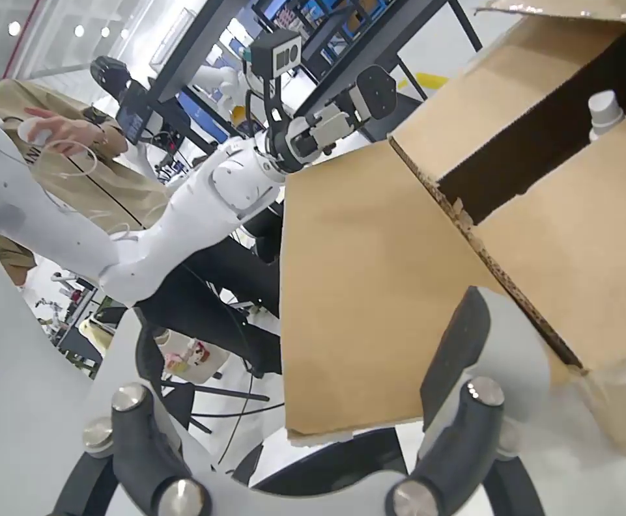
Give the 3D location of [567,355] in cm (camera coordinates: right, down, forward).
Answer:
(10.5, 4.1, 12.4)

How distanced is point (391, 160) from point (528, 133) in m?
0.117

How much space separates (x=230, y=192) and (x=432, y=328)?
1.370ft

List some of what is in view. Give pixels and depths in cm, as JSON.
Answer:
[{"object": "bottle", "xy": [604, 112], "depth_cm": 19.0}]

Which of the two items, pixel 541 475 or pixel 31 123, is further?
pixel 31 123

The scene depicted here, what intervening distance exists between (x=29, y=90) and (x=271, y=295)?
0.878m

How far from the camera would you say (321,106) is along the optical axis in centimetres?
91.3

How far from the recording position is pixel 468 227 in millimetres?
205

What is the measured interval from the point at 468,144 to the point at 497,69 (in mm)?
92

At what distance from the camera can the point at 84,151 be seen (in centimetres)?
81.6

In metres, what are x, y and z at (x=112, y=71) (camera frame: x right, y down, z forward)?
(-0.958, -0.880, 1.487)

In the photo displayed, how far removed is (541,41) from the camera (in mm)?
259

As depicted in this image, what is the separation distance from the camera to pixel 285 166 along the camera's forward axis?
0.435 meters

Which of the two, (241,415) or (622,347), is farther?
(241,415)

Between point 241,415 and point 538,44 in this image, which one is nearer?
point 538,44

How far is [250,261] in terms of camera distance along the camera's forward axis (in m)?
1.035

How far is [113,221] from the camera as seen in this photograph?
785mm

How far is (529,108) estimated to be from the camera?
23.1cm
